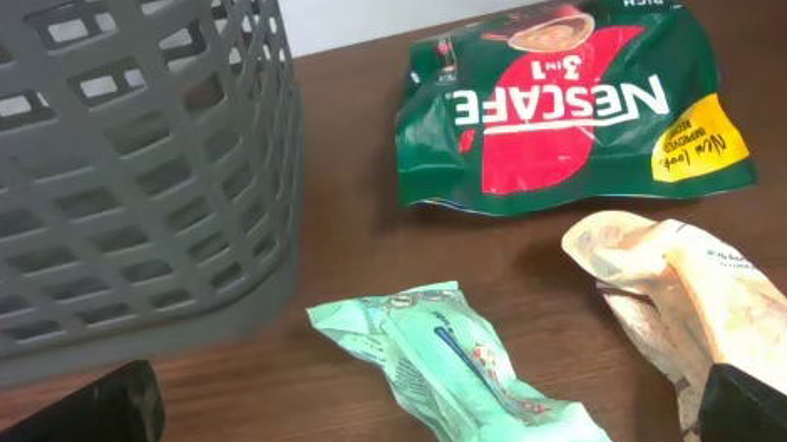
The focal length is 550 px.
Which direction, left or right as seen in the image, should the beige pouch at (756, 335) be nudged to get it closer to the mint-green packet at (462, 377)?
left
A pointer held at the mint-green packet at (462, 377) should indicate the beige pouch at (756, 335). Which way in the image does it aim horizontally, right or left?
right
